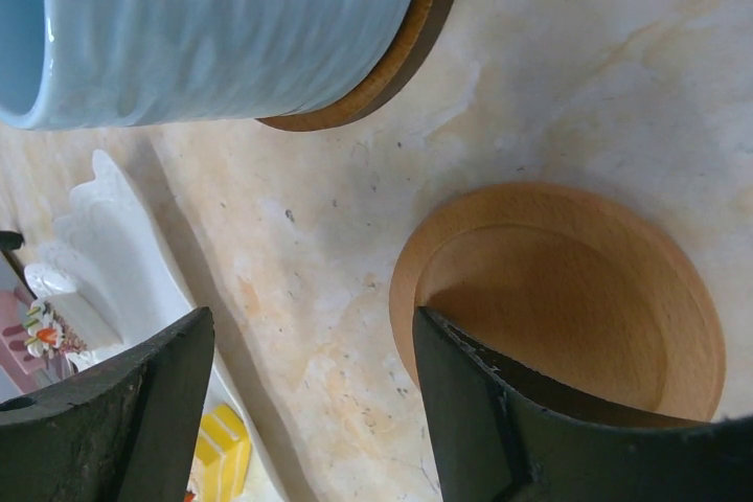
Suppose another picture is butted against this photo's left edge. Is the empty coaster at x=562, y=302 nearer that shared border than the opposite edge?
A. no
B. yes

A

Suppose you stand behind the camera facing the same way. Which shoulder, right or left, is the blue mug closer to?
A. right
B. left

B

